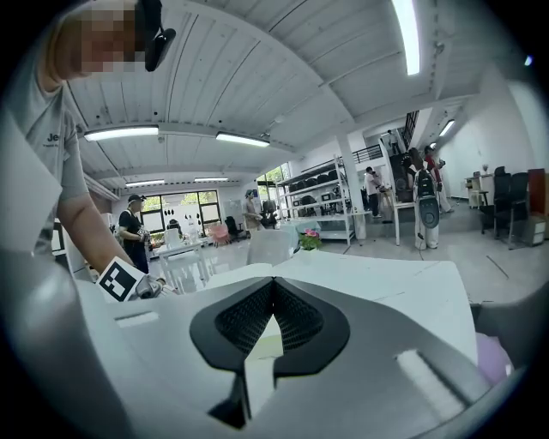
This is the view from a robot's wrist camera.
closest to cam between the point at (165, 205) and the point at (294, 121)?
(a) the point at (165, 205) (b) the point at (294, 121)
b
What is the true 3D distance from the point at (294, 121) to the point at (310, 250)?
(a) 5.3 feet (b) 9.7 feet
b
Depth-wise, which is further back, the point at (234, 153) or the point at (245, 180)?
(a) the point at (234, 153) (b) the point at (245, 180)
b
